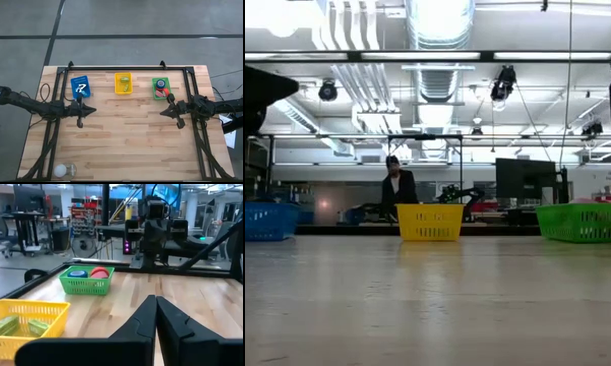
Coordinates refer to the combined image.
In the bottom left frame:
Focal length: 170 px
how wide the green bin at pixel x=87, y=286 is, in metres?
0.144
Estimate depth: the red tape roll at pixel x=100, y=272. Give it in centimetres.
56.3
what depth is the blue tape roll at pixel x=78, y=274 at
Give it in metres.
0.520
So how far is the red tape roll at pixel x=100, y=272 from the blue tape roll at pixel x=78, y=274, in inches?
2.8
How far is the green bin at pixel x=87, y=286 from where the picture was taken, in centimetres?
49.3
